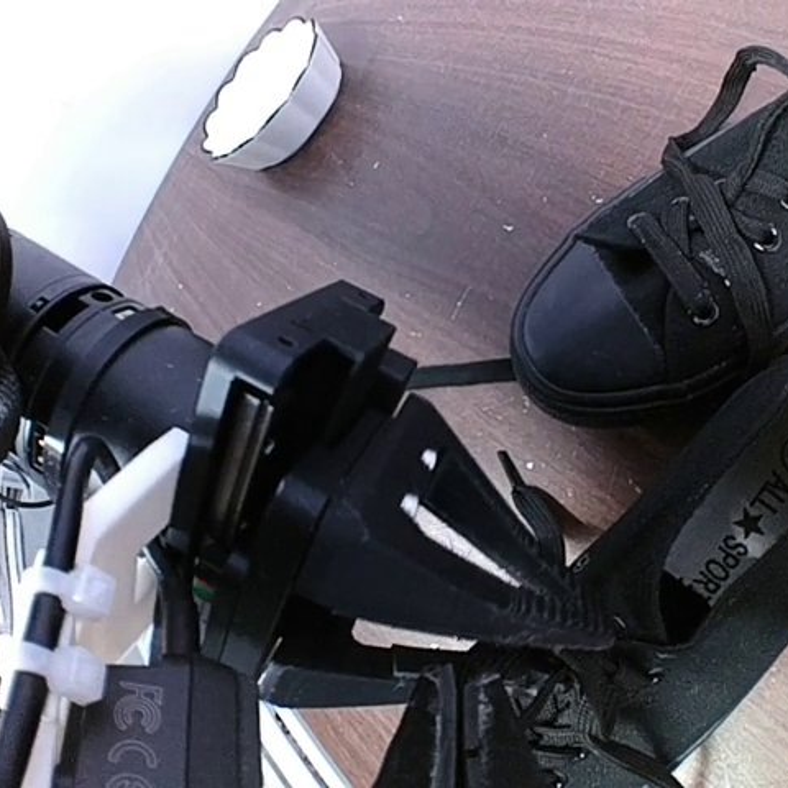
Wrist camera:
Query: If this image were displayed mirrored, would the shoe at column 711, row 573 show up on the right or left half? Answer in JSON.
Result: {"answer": "left"}
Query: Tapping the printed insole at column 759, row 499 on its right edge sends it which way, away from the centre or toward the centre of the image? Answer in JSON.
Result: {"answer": "toward the centre"}
